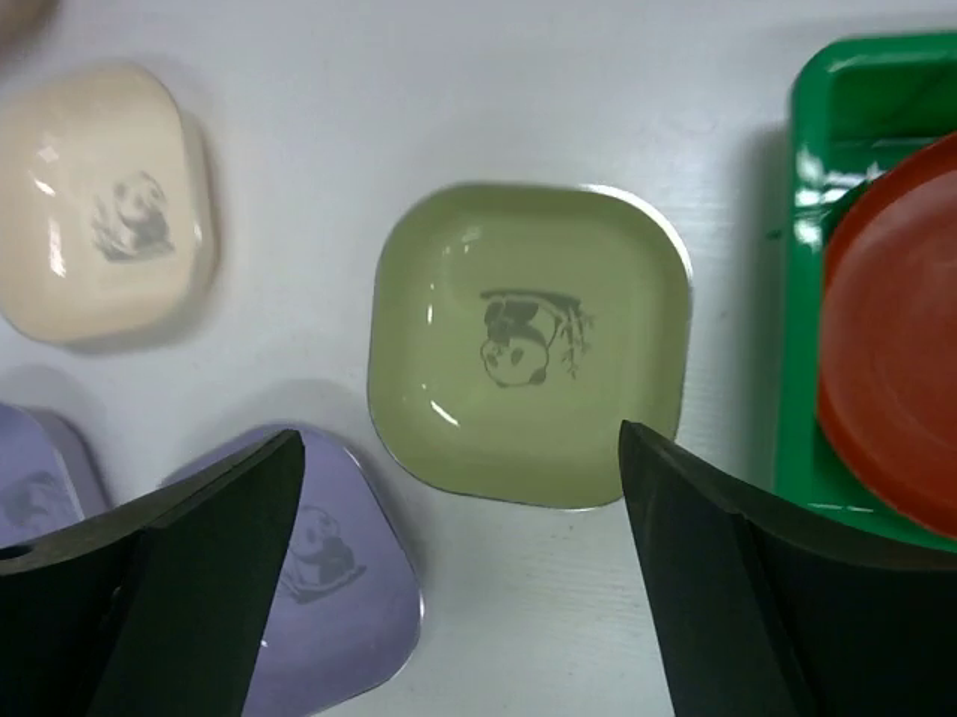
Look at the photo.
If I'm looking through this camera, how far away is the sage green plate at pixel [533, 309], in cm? It's roughly 29.6 centimeters from the lens.
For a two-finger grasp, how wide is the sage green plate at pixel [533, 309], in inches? My estimate is 5.8 inches.
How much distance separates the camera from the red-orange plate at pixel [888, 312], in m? That's 0.255 meters.
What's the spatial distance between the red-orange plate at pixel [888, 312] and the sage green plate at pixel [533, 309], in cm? Close to 15.8 centimeters.
